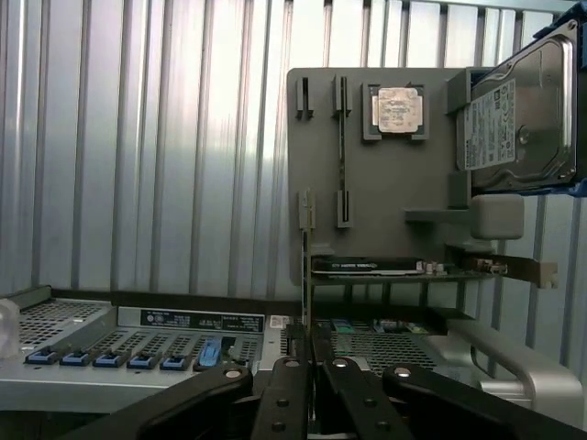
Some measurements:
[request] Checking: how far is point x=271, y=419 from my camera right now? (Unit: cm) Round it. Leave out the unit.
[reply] 8
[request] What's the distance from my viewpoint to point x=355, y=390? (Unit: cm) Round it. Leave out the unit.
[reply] 9
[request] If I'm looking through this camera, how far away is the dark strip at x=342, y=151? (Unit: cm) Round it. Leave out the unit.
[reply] 35
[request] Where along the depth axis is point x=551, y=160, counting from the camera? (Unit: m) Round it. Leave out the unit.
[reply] 0.23
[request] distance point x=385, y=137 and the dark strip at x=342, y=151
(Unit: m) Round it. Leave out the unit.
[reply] 0.05
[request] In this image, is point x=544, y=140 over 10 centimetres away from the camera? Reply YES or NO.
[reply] YES
